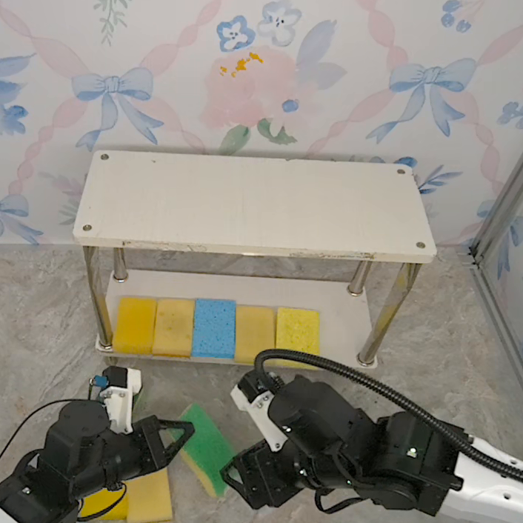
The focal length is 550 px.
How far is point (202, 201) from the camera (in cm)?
80.7
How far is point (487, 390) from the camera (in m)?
1.013
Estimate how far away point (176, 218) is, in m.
0.785
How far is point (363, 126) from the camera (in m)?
1.043
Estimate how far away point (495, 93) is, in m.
0.990
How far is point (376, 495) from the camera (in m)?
0.504
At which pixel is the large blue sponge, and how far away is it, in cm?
(213, 320), 100.9 cm
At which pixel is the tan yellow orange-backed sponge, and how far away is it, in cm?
(174, 319), 100.2 cm
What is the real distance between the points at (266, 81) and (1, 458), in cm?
74.9
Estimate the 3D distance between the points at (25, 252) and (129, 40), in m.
0.514
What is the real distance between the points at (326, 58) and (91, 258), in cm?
53.6
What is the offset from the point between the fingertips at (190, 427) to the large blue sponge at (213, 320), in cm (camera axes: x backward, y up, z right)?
-22.8, 14.5, 4.5
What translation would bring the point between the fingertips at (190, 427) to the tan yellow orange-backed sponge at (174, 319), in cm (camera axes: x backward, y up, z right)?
-22.0, 14.6, -2.6
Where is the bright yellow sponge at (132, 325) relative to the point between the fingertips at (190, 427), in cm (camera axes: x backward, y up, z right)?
-19.9, 13.6, -9.9
